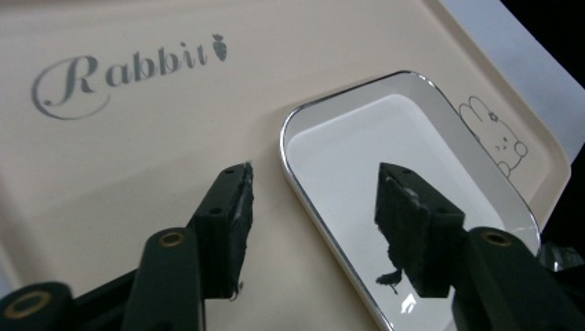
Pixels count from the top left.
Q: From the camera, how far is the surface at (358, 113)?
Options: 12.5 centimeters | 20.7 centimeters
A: 20.7 centimeters
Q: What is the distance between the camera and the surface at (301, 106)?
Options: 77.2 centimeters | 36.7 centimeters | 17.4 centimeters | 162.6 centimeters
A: 17.4 centimeters
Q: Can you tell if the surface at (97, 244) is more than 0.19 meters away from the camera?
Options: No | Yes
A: No
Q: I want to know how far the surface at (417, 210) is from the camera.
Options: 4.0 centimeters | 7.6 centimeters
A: 7.6 centimeters
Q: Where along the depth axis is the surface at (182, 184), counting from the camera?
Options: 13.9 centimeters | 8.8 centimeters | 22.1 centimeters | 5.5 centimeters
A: 13.9 centimeters
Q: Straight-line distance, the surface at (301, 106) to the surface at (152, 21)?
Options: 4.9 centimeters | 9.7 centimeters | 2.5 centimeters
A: 9.7 centimeters
